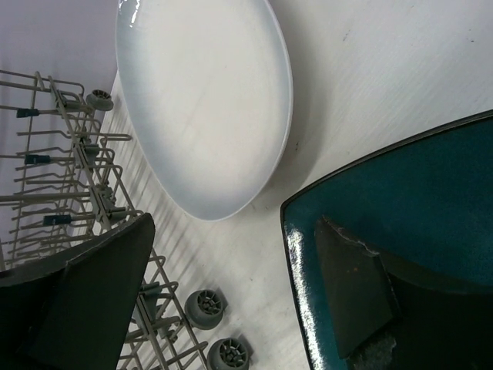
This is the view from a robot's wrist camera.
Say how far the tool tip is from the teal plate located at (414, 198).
8.9 cm

